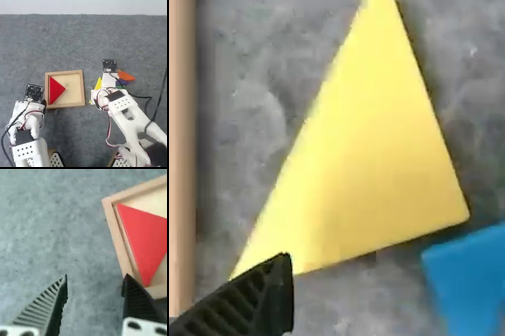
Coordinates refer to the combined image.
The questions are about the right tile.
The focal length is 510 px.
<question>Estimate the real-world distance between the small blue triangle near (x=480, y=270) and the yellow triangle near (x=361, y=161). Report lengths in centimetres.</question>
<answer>~4.2 centimetres</answer>
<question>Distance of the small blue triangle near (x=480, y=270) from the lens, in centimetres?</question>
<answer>~12.9 centimetres</answer>
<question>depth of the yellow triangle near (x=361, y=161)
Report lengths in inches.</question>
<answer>~5.4 inches</answer>
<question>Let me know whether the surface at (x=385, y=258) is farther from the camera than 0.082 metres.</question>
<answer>yes</answer>
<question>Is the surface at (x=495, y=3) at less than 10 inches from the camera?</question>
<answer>yes</answer>
